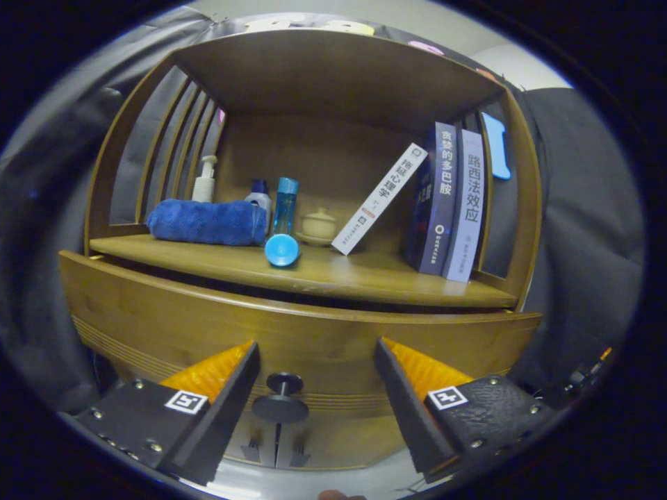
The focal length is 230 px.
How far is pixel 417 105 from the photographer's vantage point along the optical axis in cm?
35.3

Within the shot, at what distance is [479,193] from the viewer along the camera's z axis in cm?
25.1

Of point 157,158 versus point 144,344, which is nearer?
point 144,344

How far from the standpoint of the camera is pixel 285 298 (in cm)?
18.6

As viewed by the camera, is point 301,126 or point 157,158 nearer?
point 157,158

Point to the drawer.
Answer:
(285, 333)

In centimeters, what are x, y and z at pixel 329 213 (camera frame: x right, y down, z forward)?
(-0.8, -9.5, 51.3)

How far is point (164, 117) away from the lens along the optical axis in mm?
228

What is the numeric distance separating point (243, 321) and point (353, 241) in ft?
0.826

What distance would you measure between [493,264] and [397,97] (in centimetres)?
63.7

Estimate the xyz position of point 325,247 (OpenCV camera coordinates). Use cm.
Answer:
(-1.5, -0.5, 43.1)

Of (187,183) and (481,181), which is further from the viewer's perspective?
(187,183)

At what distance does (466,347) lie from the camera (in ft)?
0.504

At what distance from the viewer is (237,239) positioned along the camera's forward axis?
0.290 meters

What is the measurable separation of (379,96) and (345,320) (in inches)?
18.36

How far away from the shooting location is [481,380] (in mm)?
68

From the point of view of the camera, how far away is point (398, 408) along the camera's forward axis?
3.12 inches

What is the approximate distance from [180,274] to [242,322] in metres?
0.100
